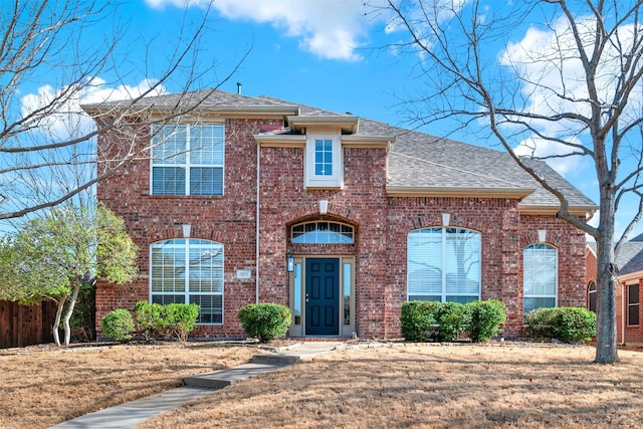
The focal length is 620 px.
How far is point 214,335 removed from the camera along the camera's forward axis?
16.3m

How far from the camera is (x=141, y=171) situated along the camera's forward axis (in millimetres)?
16484

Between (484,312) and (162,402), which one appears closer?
(162,402)

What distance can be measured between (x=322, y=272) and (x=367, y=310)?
1.68 metres

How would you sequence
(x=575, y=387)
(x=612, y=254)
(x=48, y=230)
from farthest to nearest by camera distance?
(x=48, y=230) > (x=612, y=254) > (x=575, y=387)

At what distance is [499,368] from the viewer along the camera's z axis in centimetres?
1016

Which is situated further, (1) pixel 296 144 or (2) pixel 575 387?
(1) pixel 296 144

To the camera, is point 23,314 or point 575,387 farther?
point 23,314

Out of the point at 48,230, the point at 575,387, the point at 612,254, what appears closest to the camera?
the point at 575,387

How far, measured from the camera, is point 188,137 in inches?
639

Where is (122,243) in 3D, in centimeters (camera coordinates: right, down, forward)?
(-493, 72, 1538)

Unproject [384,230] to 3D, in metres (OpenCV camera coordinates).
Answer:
(1.64, 0.42, 16.27)

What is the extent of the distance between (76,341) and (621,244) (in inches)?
532

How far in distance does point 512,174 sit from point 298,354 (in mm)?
11038

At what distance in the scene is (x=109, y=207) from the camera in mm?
16375

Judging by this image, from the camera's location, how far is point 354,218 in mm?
16234

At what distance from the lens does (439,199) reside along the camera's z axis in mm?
16750

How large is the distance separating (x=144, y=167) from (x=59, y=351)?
5.11 meters

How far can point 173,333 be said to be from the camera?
15914 mm

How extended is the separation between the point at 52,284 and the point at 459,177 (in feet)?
35.8

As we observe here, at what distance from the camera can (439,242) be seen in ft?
54.9

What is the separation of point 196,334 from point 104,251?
3.18 metres

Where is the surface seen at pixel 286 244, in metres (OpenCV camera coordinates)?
(-0.93, 0.80, 16.62)
